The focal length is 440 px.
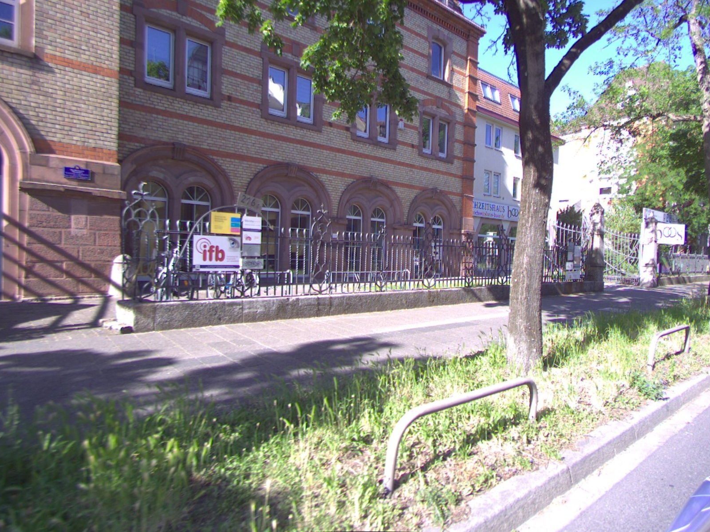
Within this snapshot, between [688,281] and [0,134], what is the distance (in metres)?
26.4

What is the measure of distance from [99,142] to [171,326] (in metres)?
5.03

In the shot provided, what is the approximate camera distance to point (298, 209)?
14597mm

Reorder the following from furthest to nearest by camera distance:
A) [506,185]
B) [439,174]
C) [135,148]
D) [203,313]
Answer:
[506,185] > [439,174] > [135,148] > [203,313]

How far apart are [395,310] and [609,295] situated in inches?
325

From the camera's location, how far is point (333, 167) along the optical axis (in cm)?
1503

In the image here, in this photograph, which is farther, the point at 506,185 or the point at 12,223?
the point at 506,185

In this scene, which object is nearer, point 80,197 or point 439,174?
point 80,197

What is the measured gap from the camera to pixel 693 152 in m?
22.8

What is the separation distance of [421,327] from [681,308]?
21.6ft

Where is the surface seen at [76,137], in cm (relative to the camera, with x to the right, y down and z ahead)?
(-542, -242, 873)

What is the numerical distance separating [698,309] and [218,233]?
924 cm

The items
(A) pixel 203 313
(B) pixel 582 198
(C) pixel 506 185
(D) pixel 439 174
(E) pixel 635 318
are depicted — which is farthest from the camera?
(B) pixel 582 198

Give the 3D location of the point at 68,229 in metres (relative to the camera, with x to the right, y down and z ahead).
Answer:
(-5.51, -0.68, 8.64)

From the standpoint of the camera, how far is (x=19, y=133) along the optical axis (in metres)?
8.17

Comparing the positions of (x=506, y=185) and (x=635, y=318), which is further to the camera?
(x=506, y=185)

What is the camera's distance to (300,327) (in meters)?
6.54

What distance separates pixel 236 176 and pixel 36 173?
527 cm

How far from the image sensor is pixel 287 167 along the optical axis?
1390cm

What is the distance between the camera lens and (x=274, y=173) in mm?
13644

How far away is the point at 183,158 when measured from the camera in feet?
39.5

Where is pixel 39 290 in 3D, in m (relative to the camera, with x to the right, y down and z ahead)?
(-5.87, 0.43, 8.39)

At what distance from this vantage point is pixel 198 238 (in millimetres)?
6358
